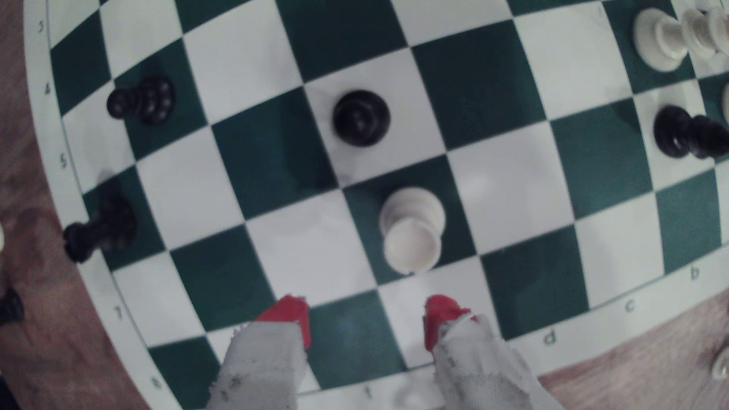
The camera depth at the spot at pixel column 131, row 300 is 6.7 inches.
The distance between the camera and the spot at pixel column 557, row 134 comes out to 5.8 inches.
From the viewpoint of this photo, the spot at pixel column 319, row 221 is 6.2 inches away.
The z-distance from the camera to the spot at pixel column 382, row 38 is 5.7 inches.
In camera coordinates, the spot at pixel column 90, row 333 has a depth of 7.1 inches.
The spot at pixel column 348, row 273 sits 6.4 inches from the camera.
The spot at pixel column 348, row 273 lies at a distance from the spot at pixel column 456, row 202 of about 1.8 inches.
The camera depth at the spot at pixel column 456, row 202 is 6.1 inches.
